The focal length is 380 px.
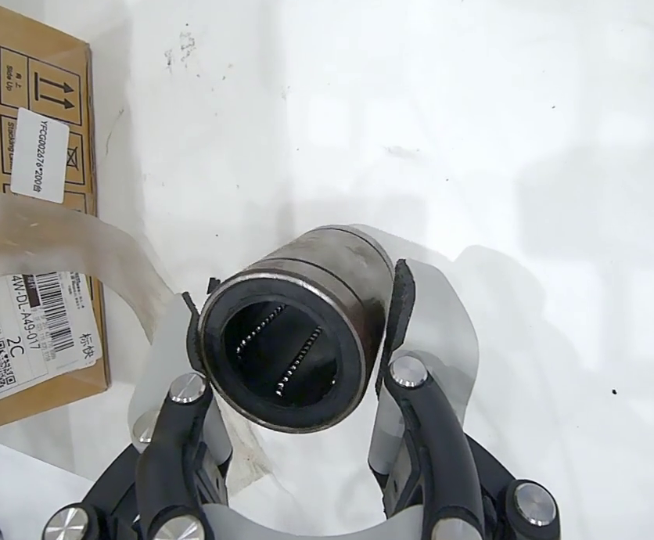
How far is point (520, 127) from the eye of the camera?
13.6cm

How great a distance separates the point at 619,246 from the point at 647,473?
0.268 ft

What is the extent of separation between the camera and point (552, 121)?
0.429 ft

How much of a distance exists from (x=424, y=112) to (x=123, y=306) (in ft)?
0.740

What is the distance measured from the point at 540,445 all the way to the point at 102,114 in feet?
1.021

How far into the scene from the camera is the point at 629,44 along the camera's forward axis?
118mm

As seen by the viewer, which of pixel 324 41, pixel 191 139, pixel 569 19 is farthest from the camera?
pixel 191 139

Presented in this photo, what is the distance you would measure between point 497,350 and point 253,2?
19.9 centimetres

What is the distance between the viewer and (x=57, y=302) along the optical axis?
9.51 inches

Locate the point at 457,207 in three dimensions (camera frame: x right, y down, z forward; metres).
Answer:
(0.050, -0.024, 0.149)

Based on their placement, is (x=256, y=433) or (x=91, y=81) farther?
(x=91, y=81)

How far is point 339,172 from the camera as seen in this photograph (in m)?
0.173

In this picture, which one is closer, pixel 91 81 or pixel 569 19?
pixel 569 19

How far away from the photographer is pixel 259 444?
20.3 cm

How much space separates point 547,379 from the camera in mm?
135

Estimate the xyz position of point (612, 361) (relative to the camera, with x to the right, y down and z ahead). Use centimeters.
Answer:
(10.0, 3.3, 12.4)

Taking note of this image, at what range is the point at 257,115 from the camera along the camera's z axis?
0.640 ft

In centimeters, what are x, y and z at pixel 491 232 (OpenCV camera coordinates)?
(6.2, -1.4, 14.3)

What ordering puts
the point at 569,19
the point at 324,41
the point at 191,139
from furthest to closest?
the point at 191,139 > the point at 324,41 > the point at 569,19

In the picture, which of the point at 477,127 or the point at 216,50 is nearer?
the point at 477,127

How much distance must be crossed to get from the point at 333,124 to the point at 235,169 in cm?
6.3

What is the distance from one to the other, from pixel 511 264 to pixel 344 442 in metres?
0.115

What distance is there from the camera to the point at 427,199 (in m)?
0.154
